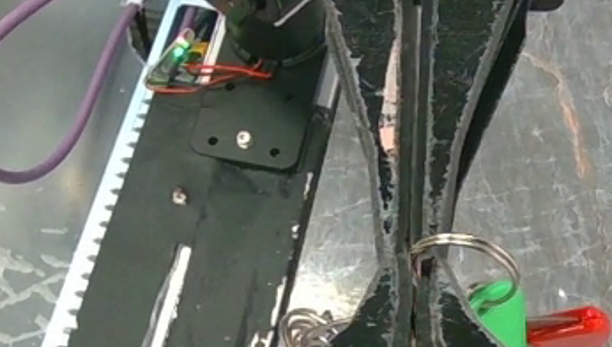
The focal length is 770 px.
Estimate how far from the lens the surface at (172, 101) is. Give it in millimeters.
The depth is 513 mm.
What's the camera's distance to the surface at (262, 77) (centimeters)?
Somewhere near 50.2 cm.
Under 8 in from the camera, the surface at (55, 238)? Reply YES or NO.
NO
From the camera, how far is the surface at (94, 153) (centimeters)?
That's 50.7 cm.
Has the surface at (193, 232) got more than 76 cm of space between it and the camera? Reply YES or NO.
NO
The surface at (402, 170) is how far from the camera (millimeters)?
That's 150 mm.
